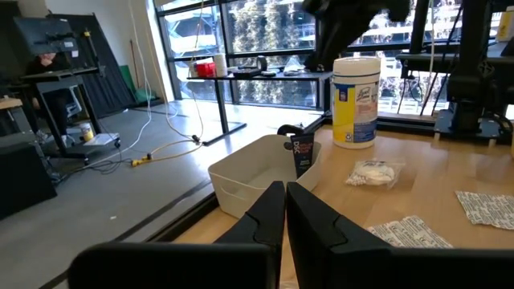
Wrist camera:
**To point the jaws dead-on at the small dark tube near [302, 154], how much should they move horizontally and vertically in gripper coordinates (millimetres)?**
70 millimetres right; 127 millimetres down

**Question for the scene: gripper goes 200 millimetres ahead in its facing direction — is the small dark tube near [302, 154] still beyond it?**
yes

